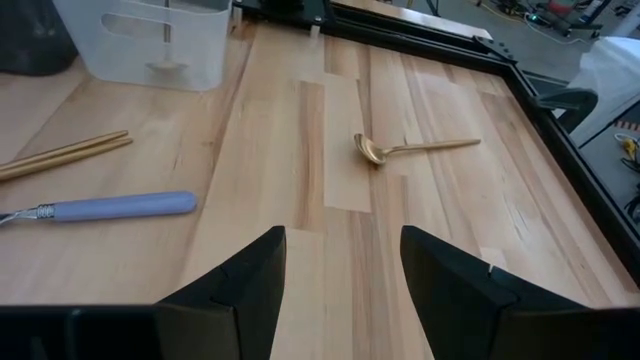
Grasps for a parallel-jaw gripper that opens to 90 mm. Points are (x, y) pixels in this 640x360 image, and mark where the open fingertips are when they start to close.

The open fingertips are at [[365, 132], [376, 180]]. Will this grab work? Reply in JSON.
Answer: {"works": true}

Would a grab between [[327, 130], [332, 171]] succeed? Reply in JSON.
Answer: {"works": false, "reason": "misses"}

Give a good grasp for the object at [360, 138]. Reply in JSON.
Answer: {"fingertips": [[359, 130], [378, 181]]}

